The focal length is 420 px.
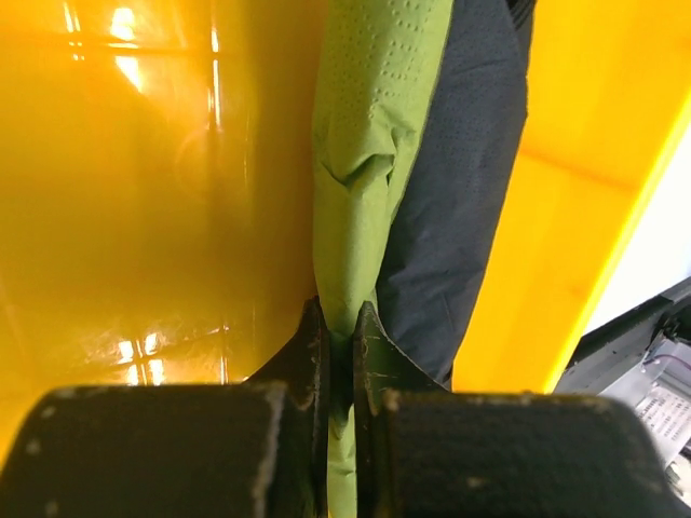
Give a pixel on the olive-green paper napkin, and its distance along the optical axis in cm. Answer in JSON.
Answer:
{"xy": [367, 130], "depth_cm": 9.5}

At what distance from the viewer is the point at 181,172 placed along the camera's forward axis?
0.337 ft

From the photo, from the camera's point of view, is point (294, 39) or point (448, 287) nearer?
point (294, 39)

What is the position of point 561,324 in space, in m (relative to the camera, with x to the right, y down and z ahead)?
(0.081, 0.024, 0.160)

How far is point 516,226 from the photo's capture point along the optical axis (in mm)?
161

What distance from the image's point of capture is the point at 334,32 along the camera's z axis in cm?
9.1

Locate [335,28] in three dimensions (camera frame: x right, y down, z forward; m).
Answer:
(-0.003, -0.051, 0.091)

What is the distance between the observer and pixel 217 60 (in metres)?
0.10

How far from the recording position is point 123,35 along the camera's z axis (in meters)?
0.08

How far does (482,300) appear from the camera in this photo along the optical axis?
0.18 metres

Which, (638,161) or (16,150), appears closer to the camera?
(16,150)

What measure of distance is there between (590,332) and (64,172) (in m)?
0.50

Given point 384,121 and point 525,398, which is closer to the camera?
point 525,398

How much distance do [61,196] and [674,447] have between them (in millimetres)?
1152

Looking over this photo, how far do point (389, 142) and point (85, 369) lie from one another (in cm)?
9.9

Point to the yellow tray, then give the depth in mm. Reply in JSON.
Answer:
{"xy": [130, 194], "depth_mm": 98}

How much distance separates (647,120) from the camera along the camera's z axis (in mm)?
123

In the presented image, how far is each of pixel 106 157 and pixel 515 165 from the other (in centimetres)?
13.1

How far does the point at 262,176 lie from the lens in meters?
0.12
